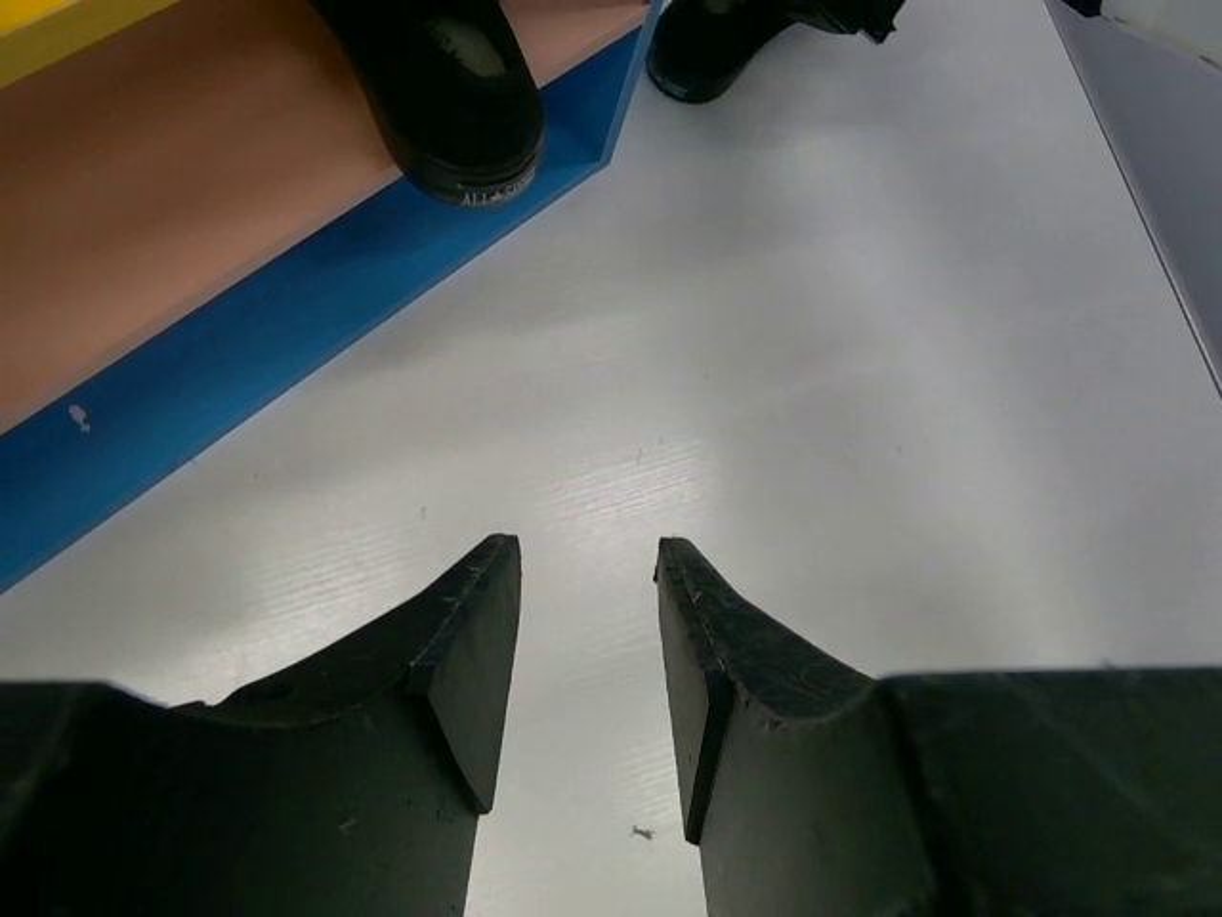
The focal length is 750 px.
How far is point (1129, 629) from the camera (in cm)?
50.7
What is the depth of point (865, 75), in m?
0.569
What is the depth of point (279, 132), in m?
0.310
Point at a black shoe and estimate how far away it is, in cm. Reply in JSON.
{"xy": [451, 90], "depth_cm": 27.8}
